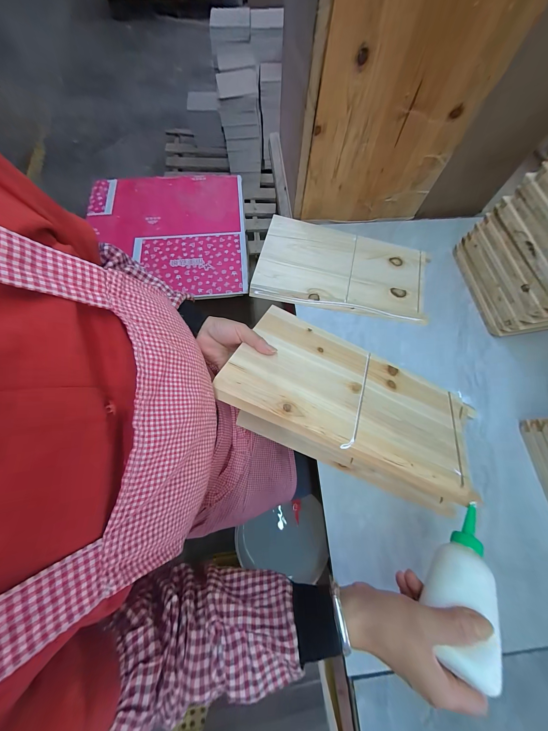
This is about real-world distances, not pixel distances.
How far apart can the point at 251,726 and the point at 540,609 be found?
1.472 ft

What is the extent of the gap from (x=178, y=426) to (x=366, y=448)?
0.236 metres

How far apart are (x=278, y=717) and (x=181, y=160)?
91.46 inches

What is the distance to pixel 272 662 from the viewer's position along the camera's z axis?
23.2 centimetres

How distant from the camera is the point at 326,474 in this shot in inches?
15.76

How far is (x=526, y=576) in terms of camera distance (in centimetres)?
35.0

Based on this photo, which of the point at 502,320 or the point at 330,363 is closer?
the point at 330,363

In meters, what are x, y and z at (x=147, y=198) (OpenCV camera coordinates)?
(-0.536, -0.704, 1.008)

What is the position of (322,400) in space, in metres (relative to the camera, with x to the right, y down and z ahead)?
(0.069, 0.050, 0.340)

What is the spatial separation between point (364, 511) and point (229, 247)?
0.915 m

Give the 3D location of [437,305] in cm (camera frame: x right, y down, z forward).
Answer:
(34.3, -12.6, 50.1)

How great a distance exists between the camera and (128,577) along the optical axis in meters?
0.162

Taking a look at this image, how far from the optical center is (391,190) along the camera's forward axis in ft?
1.746

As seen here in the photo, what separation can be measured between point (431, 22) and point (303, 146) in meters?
0.206

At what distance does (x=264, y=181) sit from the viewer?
1600mm

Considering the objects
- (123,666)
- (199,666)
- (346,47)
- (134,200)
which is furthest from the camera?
(134,200)

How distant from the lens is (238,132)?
1.203m

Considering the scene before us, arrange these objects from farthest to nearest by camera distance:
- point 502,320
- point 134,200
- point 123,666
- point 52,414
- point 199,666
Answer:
point 134,200
point 502,320
point 199,666
point 123,666
point 52,414

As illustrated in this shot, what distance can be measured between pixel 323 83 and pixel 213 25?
157.8cm

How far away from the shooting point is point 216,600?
0.255 meters

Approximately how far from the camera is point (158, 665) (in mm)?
204

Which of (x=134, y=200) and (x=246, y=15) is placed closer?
(x=134, y=200)

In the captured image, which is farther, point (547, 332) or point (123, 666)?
point (547, 332)
